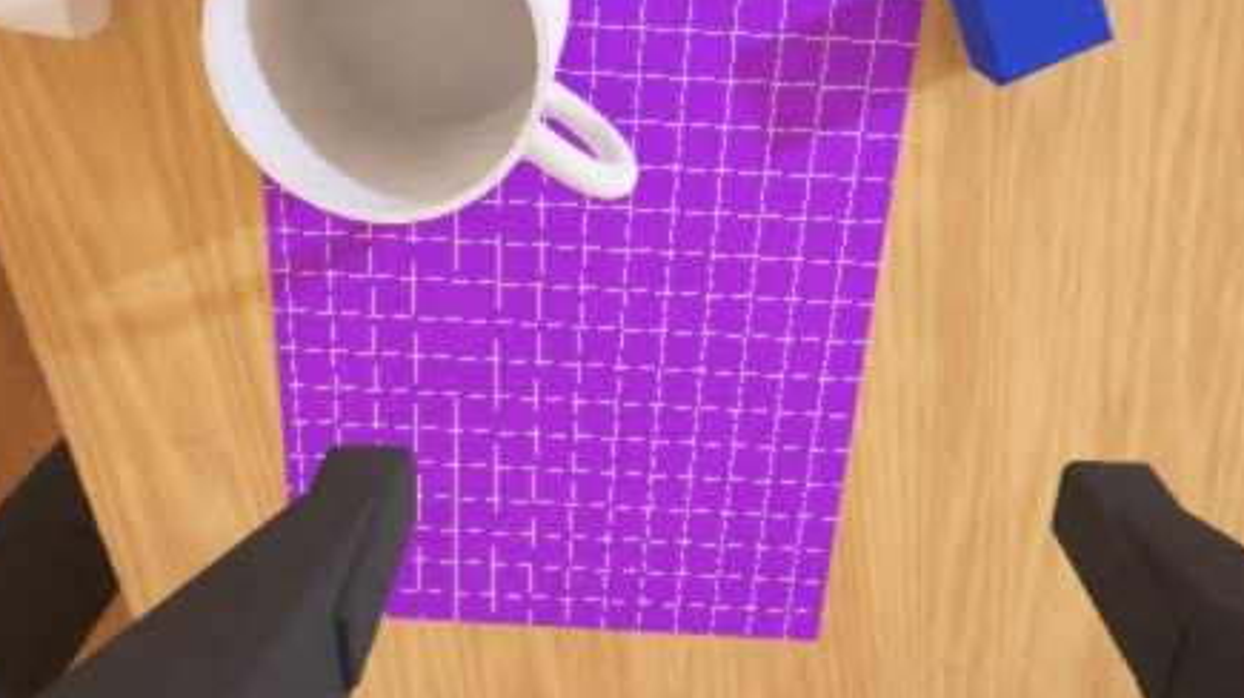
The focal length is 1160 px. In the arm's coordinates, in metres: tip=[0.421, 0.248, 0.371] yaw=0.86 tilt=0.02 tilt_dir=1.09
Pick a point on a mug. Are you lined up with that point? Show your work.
Mug: at (398, 47)
Spot straight below the gripper: (660, 36)
Gap right in the image: about -0.090 m
Gap up in the image: about -0.003 m
Image right, in the arm's axes = (cos(yaw), sin(yaw)) = (cos(0.86), sin(0.86)) = (0.652, 0.758)
Image up, in the arm's axes = (-sin(yaw), cos(yaw)) = (-0.758, 0.652)
Move = gap right * image right + gap up * image up = -0.090 * (0.652, 0.758) + (-0.003) * (-0.758, 0.652) = (-0.056, -0.070) m
Target = tip + move = (0.421, 0.248) + (-0.056, -0.070) = (0.365, 0.178) m
Length of the move = sqrt((-0.056)^2 + (-0.070)^2) = 0.090 m
Lined up (within 0.02 m)? 0.090 >= 0.02, so no
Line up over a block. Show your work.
Block: at (1028, 1)
Spot straight below the gripper: (660, 36)
Gap right in the image: about 0.111 m
Gap up in the image: about 0.017 m
Image right, in the arm's axes = (cos(yaw), sin(yaw)) = (cos(0.86), sin(0.86)) = (0.652, 0.758)
Image up, in the arm's axes = (-sin(yaw), cos(yaw)) = (-0.758, 0.652)
Move = gap right * image right + gap up * image up = 0.111 * (0.652, 0.758) + 0.017 * (-0.758, 0.652) = (0.059, 0.095) m
Target = tip + move = (0.421, 0.248) + (0.059, 0.095) = (0.480, 0.343) m
Length of the move = sqrt(0.059^2 + 0.095^2) = 0.112 m
Lined up before moving (within 0.02 m)? 0.112 >= 0.02, so no
